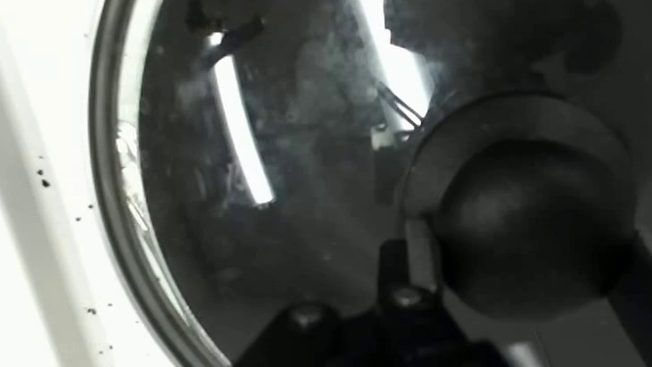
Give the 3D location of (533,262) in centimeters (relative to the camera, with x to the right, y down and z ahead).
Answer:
(4.9, 1.9, 15.1)

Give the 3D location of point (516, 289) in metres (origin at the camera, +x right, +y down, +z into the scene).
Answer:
(0.046, 0.026, 0.154)

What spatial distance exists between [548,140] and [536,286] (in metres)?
0.04

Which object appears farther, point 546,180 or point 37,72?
point 37,72

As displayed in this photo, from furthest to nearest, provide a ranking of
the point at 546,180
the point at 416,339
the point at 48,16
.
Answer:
the point at 48,16 > the point at 546,180 > the point at 416,339

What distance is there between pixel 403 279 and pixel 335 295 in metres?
0.14

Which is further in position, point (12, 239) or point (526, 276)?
point (12, 239)

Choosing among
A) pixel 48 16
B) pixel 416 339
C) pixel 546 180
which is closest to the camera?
pixel 416 339

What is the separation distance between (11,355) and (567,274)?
38.9cm

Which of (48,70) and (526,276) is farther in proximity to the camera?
(48,70)

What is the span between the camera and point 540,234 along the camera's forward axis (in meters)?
0.15

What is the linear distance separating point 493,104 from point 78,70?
26.0 centimetres

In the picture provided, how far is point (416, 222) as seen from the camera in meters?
0.16

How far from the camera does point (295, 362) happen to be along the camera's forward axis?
0.11 metres

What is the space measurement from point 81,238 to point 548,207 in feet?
1.01

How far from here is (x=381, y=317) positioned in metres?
0.12

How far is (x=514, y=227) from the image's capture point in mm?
151

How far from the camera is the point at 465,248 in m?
0.15

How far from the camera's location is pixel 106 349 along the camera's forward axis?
41.2 centimetres

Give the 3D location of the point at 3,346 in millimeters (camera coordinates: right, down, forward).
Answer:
(-200, 102, 433)

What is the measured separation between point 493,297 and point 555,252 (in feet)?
0.06

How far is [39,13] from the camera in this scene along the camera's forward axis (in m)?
0.35

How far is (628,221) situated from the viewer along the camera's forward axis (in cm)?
15.2
